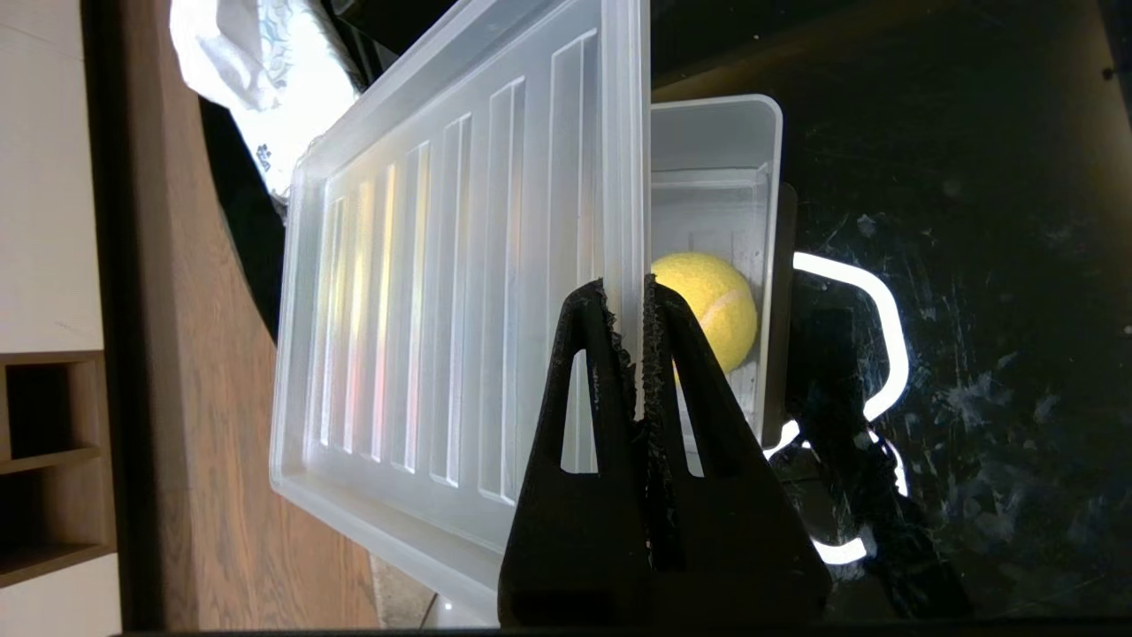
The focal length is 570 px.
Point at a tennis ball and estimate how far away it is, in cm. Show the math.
Position in the image: (693, 272)
Endpoints: (681, 253), (750, 347)
Size in the image = √((750 − 681)² + (347 − 253)²) = 117 px
Actual size ≈ 5.3 cm
Depth = focal length × actual size ÷ size in the image = 570 × 5.3 ÷ 117 = 25.8 cm
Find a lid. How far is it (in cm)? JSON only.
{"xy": [470, 193], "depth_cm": 19.7}
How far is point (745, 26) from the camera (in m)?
0.304
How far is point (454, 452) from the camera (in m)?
0.195
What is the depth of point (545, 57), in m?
0.170
